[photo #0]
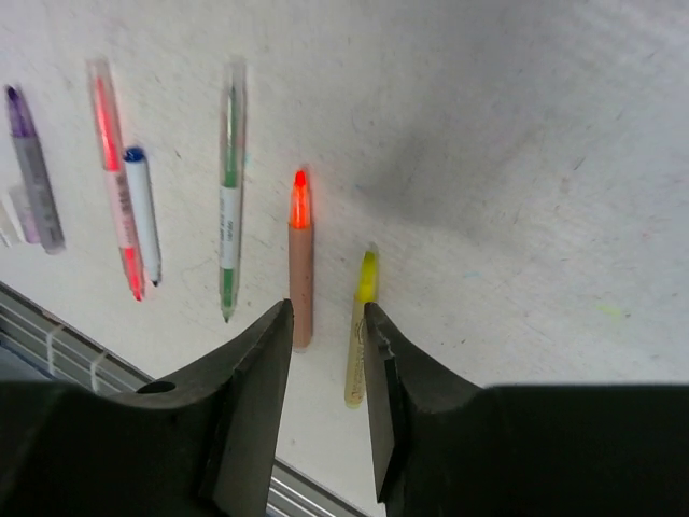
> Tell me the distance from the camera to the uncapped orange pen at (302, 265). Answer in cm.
approx. 20.6 cm
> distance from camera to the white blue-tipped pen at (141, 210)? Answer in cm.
approx. 22.8 cm
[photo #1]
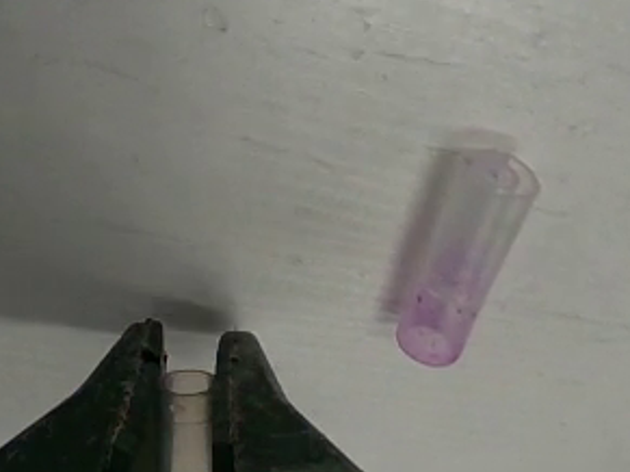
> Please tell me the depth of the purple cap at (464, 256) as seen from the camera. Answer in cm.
approx. 14.0 cm
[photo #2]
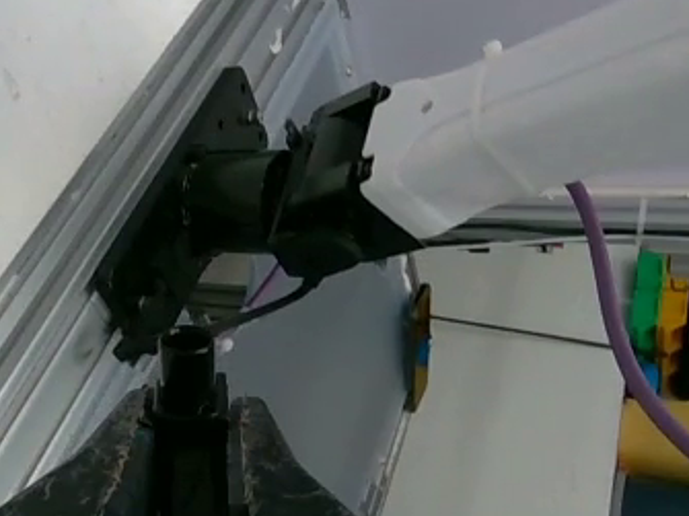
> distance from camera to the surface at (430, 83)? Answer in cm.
approx. 39.4 cm
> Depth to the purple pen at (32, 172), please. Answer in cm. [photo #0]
approx. 24.2 cm
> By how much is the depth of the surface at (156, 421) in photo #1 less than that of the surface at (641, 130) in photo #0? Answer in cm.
2.1 cm
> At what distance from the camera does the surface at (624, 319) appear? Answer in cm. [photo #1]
approx. 17.1 cm
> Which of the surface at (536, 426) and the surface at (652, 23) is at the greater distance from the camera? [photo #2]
the surface at (536, 426)
